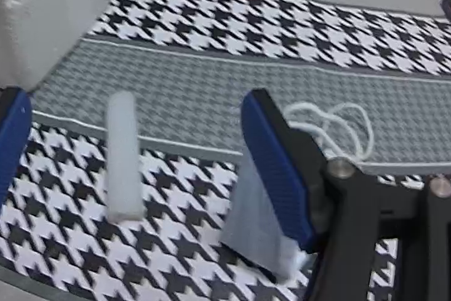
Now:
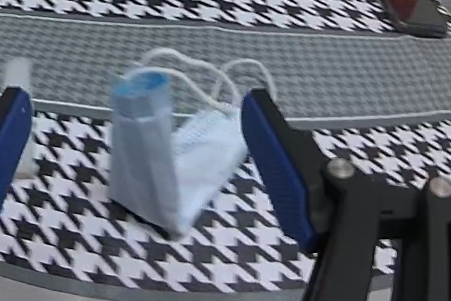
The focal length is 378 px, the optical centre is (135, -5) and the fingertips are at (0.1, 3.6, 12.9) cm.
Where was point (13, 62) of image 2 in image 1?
[115, 95]
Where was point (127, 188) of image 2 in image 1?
[247, 235]
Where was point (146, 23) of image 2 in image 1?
[247, 59]
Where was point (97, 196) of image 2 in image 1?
[207, 239]
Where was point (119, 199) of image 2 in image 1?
[231, 243]
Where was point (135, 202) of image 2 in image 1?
[249, 247]
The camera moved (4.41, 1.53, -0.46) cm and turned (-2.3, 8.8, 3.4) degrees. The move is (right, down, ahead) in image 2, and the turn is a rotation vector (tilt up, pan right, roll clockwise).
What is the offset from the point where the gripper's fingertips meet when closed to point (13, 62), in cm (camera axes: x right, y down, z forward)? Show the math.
Match in image 1: (115, 95)
Lens distortion: too large to triangulate
Estimated depth ≈ 28.9 cm
Right of the camera ≈ -9.8 cm
Down from the camera ≈ 5.4 cm
Offset = (right, down, depth) − fingertips = (-9.8, 5.4, 28.9) − (0.1, 3.6, 12.9) = (-9.9, 1.8, 16.0) cm
If I closed now, would that point be between the fingertips? no
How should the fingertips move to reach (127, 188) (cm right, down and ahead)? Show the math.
Match in image 1: (247, 235)
Lens distortion: too large to triangulate
Estimated depth ≈ 18.2 cm
Right of the camera ≈ -0.4 cm
Down from the camera ≈ 10.2 cm
Offset = (right, down, depth) − fingertips = (-0.4, 10.2, 18.2) − (0.1, 3.6, 12.9) = (-0.5, 6.6, 5.3) cm
If I closed now, would that point be between the fingertips? no
